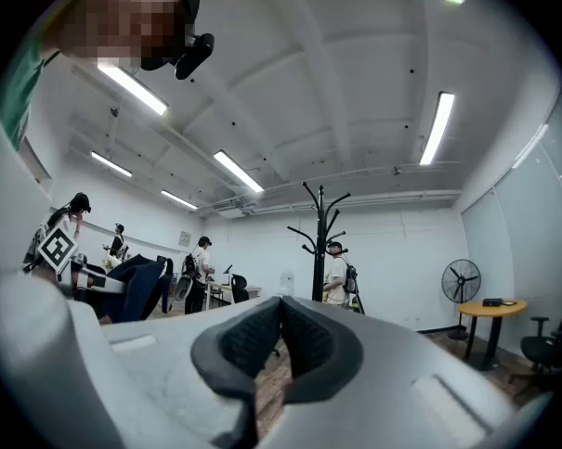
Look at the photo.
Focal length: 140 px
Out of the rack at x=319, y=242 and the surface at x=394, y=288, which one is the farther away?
surface at x=394, y=288
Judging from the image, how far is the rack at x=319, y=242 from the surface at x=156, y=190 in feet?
18.6
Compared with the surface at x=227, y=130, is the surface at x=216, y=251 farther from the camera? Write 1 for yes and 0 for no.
1
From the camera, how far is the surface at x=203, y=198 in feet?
15.4
